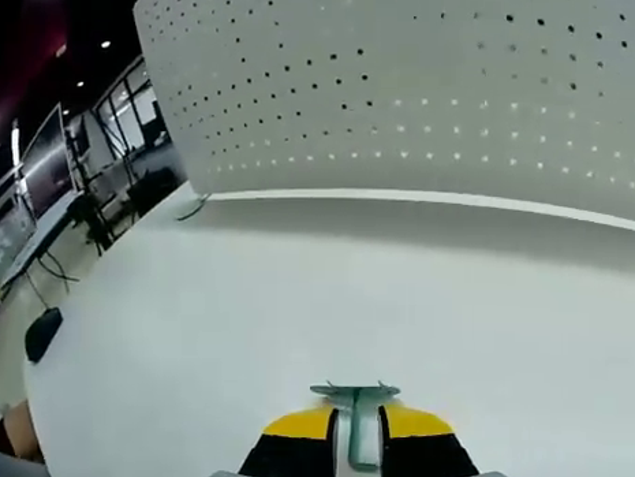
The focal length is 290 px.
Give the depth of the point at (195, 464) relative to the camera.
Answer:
about 0.118 meters
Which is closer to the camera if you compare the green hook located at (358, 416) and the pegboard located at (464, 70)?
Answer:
the green hook
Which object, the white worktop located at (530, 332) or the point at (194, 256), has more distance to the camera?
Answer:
the point at (194, 256)
